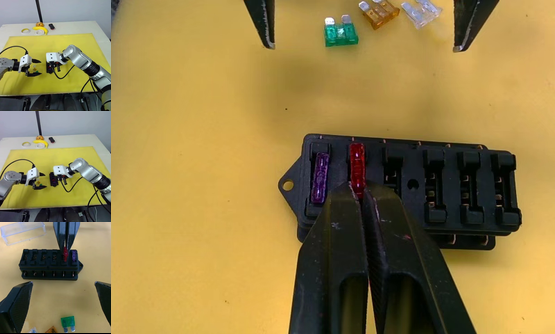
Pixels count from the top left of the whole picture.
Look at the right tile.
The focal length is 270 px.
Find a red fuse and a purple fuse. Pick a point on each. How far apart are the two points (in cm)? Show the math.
Red fuse: at (357, 166), depth ≈ 10.4 cm
Purple fuse: at (320, 178), depth ≈ 10.6 cm
Difference across the image ≈ 1.5 cm
Depth difference = 10.6 - 10.4 = 0.2 cm
Distance = sqrt(difference across the image^2 + depth difference^2) = sqrt(1.5^2 + 0.2^2) = 1.5 cm
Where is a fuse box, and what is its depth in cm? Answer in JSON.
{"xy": [409, 192], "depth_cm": 10.9}
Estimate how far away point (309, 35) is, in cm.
14.6
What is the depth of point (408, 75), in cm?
14.5
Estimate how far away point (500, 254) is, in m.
0.125
